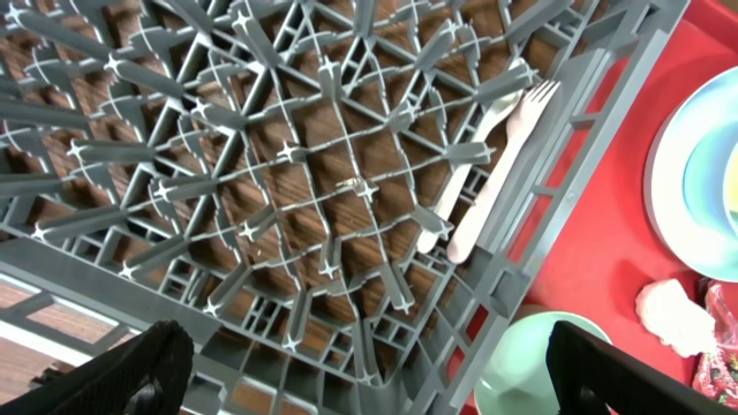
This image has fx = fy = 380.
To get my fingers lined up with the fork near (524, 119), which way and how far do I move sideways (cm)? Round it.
right 12cm

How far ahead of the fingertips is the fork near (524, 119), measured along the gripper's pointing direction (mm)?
211mm

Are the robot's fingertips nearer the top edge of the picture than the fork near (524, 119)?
no

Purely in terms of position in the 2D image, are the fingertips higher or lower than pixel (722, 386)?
higher

